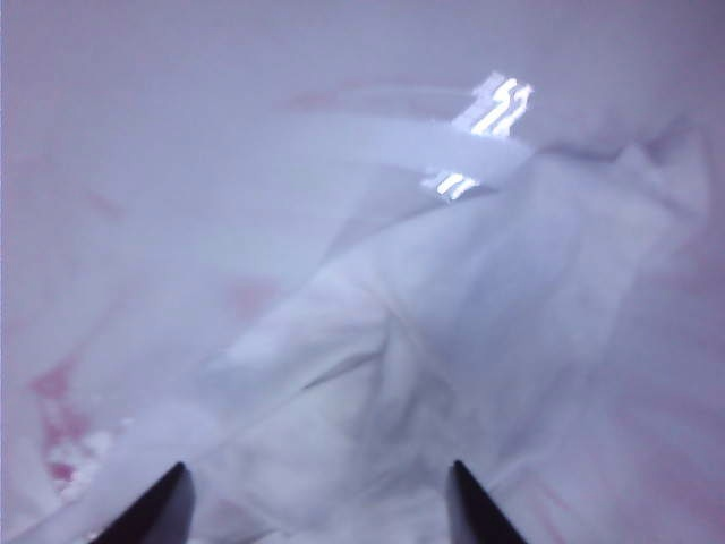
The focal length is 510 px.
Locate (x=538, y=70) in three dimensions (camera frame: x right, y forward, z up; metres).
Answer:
(0.044, 0.134, 0.051)

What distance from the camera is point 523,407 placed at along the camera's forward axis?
13.7 cm

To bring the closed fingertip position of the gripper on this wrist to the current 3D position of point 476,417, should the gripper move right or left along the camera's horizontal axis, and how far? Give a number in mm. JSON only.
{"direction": "right", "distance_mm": 38}

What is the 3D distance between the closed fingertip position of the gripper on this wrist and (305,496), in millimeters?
61

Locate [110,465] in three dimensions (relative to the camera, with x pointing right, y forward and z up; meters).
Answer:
(-0.081, 0.162, -0.061)

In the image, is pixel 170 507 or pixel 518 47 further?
pixel 518 47

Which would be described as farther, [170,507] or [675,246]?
[675,246]

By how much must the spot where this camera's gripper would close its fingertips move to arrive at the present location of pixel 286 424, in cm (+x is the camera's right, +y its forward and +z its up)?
(-1.5, 5.4, -0.8)

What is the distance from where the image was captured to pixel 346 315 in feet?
0.481

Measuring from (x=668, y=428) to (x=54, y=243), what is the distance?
185 mm

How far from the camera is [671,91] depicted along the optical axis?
127 mm

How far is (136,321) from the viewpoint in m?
0.159

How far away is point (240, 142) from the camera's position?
15.1 centimetres

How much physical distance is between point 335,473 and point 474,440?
41mm

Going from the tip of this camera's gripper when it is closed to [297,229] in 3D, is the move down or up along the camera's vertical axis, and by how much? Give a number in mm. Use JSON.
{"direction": "up", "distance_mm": 49}

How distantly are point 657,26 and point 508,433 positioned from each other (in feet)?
0.359

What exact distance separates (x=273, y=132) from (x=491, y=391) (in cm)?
9.5

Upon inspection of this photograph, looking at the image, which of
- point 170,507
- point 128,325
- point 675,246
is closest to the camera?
point 170,507

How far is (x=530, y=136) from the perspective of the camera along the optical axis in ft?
0.441

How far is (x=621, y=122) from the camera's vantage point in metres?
0.129

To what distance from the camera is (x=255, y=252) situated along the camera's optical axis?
5.95 inches

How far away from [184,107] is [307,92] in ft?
0.128

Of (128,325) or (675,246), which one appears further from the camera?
(128,325)

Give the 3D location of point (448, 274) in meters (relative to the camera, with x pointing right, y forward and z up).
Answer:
(0.022, 0.140, -0.001)

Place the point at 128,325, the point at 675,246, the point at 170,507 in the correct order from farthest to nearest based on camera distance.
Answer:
the point at 128,325 → the point at 675,246 → the point at 170,507

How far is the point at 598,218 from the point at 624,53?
0.041 m

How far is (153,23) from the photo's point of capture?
0.516 ft
